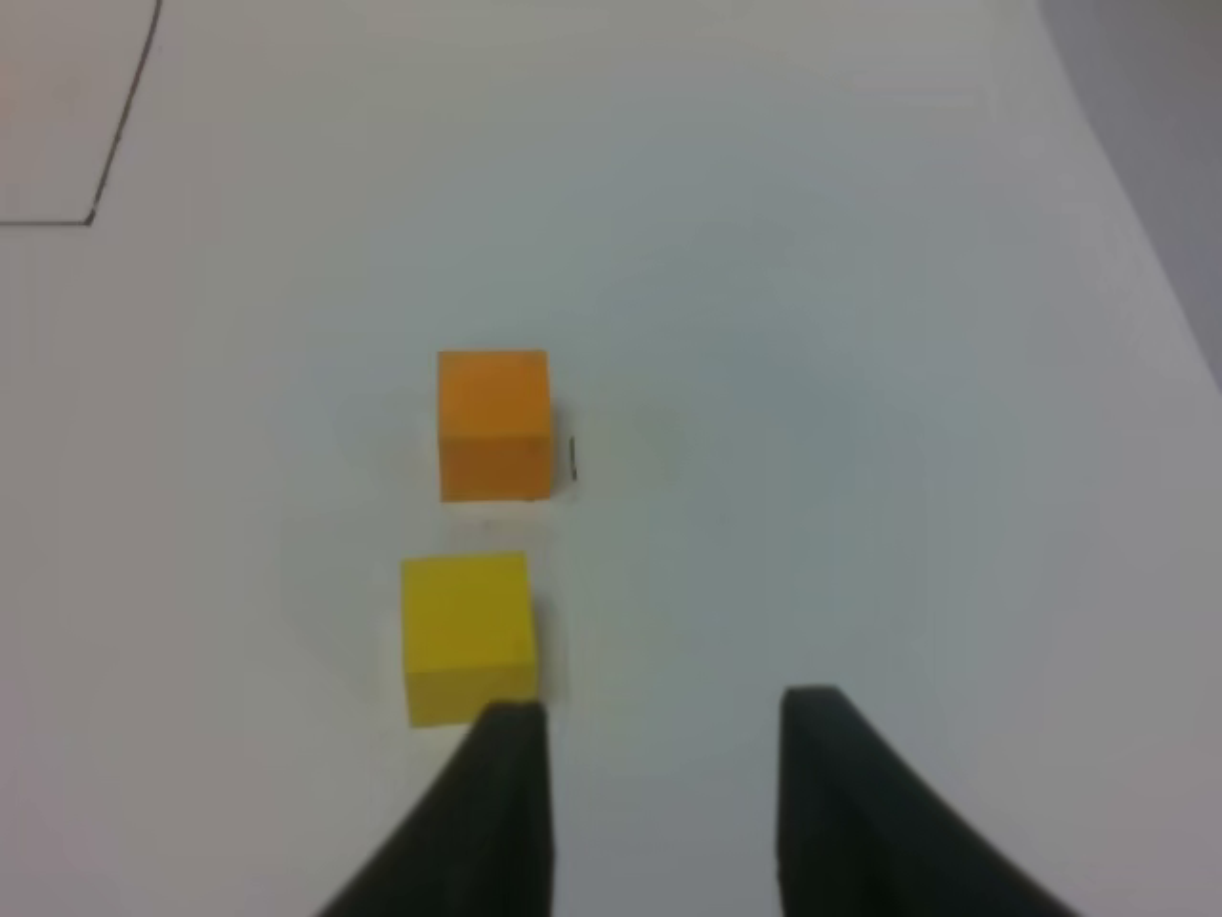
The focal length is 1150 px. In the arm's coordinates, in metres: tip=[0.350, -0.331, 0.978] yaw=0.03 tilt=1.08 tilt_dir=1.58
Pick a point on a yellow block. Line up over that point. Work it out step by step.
Yellow block: at (466, 637)
Where the gripper would land: below the image
Error right in the image ~ -0.041 m
Error up in the image ~ 0.129 m
Image right, in the arm's axes = (cos(yaw), sin(yaw)) = (cos(0.03), sin(0.03)) = (1.000, 0.030)
Image up, in the arm's axes = (-sin(yaw), cos(yaw)) = (-0.030, 1.000)
Move = error right * image right + error up * image up = -0.041 * (1.000, 0.030) + 0.129 * (-0.030, 1.000) = (-0.045, 0.128) m
Target = tip + move = (0.350, -0.331) + (-0.045, 0.128) = (0.305, -0.203) m
Distance to move = sqrt((-0.045)**2 + 0.128**2) = 0.136 m
Lined up to begin with (within 0.02 m)? 0.136 >= 0.02, so no
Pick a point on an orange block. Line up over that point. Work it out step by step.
Orange block: at (493, 421)
Where the gripper would land: below the image
Error right in the image ~ -0.037 m
Error up in the image ~ 0.211 m
Image right, in the arm's axes = (cos(yaw), sin(yaw)) = (cos(0.03), sin(0.03)) = (1.000, 0.030)
Image up, in the arm's axes = (-sin(yaw), cos(yaw)) = (-0.030, 1.000)
Move = error right * image right + error up * image up = -0.037 * (1.000, 0.030) + 0.211 * (-0.030, 1.000) = (-0.043, 0.210) m
Target = tip + move = (0.350, -0.331) + (-0.043, 0.210) = (0.307, -0.121) m
Distance to move = sqrt((-0.043)**2 + 0.210**2) = 0.214 m
Lined up to begin with (within 0.02 m)? 0.214 >= 0.02, so no
